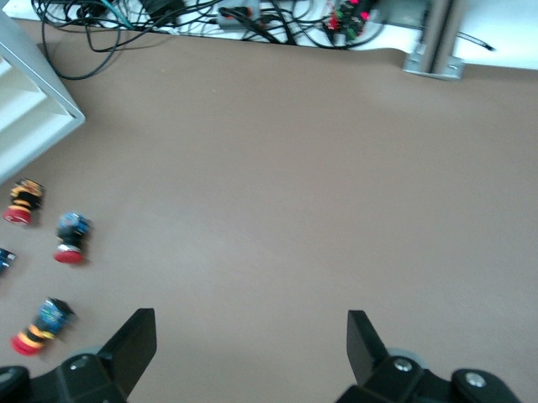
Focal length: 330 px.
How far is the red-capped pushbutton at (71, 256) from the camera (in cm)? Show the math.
Physical size: about 4.1 cm
Opposite edges: (54, 256), (82, 256)
Size in pixels = 82 - 54 = 28 px
Depth = focal length * physical size / size in pixels = 330 * 4.1 / 28 = 48.3 cm
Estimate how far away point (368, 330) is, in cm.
12.8
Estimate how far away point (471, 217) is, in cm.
41.4
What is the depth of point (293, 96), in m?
0.56
